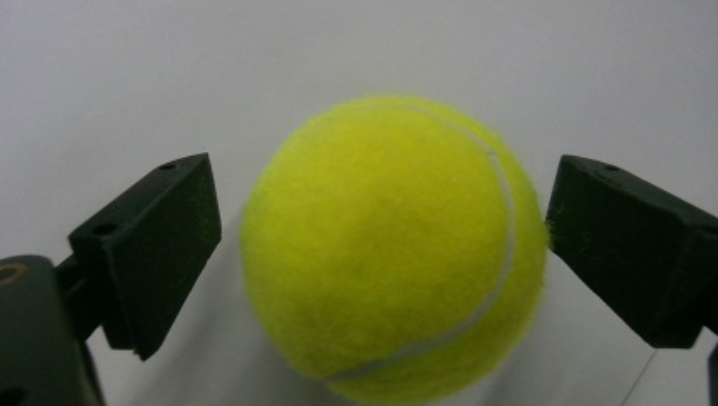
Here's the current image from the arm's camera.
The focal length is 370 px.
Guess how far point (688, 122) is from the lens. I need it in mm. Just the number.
139

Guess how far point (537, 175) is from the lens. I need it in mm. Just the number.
129

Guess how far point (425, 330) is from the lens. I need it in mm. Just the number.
66

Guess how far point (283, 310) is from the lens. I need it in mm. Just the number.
71

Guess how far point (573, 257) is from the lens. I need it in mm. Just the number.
86

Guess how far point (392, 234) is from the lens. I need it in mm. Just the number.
67

